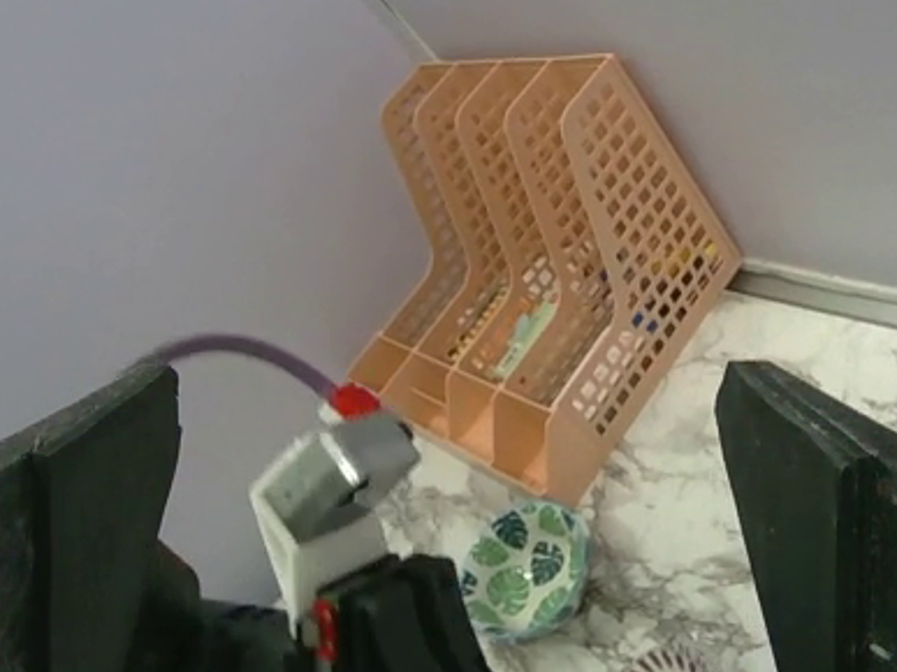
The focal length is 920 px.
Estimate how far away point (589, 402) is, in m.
0.836
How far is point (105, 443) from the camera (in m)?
0.119
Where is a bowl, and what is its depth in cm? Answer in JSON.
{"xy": [524, 571], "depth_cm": 80.5}
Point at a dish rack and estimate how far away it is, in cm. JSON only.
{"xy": [582, 256], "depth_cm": 89.6}
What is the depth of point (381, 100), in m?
1.030
